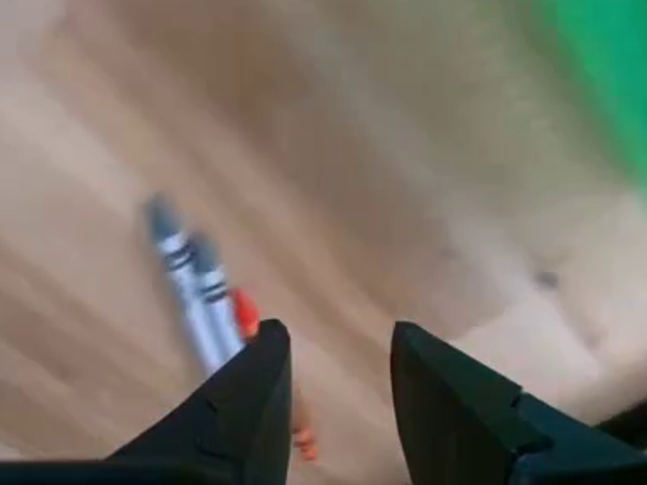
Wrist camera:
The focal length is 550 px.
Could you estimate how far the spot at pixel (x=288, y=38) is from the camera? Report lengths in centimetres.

14.9 cm

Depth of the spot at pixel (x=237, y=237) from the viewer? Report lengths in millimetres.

180 mm

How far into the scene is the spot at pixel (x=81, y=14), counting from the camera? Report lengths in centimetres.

14.0 cm

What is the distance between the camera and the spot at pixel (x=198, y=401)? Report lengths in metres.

0.070 m

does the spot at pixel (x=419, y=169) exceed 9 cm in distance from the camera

yes

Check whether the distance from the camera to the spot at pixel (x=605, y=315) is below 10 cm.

no

